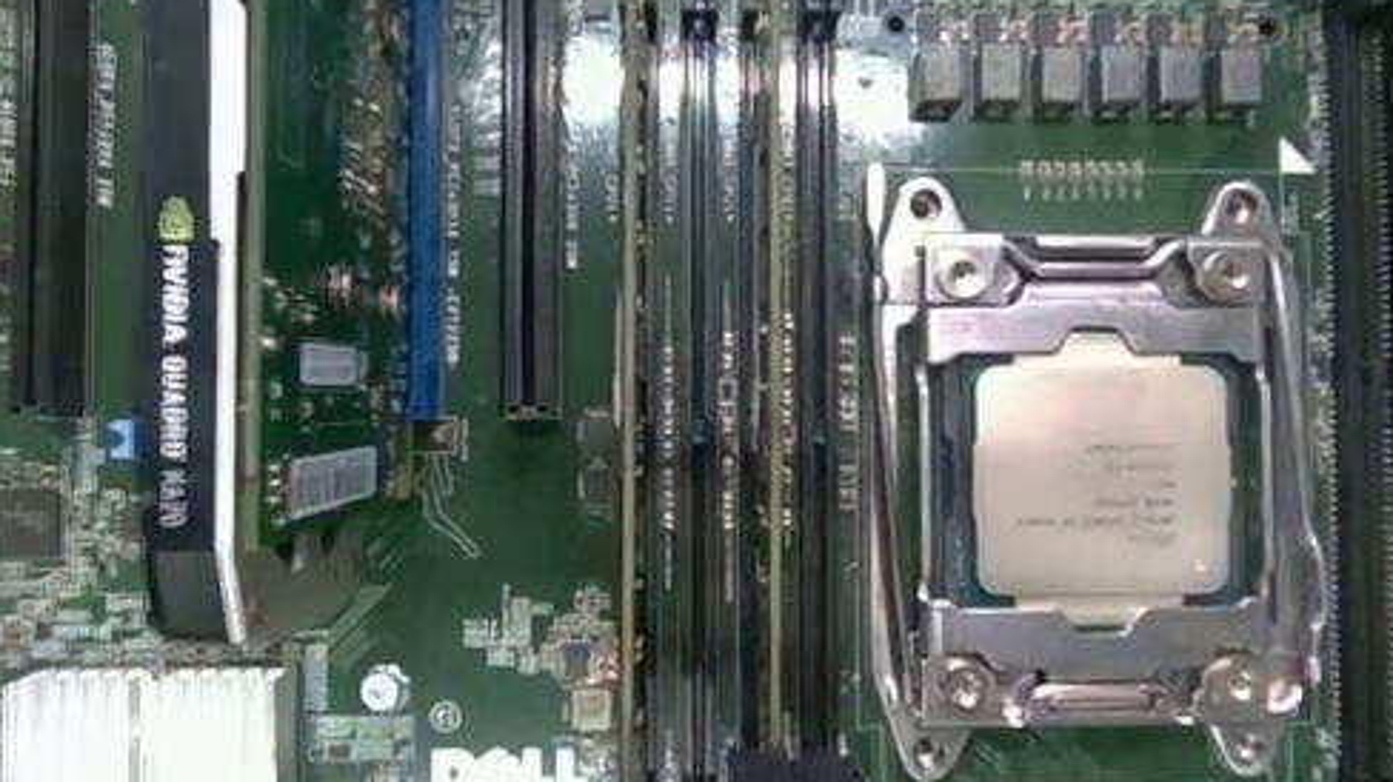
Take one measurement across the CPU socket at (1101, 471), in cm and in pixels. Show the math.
True size ≈ 7.6 cm
Endpoints: (865, 475), (1307, 468)
Apparent size = √((1307 − 865)² + (475 − 468)²) = 442 px
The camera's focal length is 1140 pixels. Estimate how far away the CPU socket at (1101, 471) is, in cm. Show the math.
Distance from the camera = focal length × true size ÷ apparent size = 1140 × 7.6 ÷ 442 = 19.6 cm
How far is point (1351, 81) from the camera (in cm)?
19.7
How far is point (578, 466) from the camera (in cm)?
19.4
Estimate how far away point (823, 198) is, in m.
0.20
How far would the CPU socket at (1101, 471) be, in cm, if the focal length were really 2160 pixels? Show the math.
Distance from the camera = focal length × true size ÷ apparent size = 2160 × 7.6 ÷ 442 = 37.1 cm
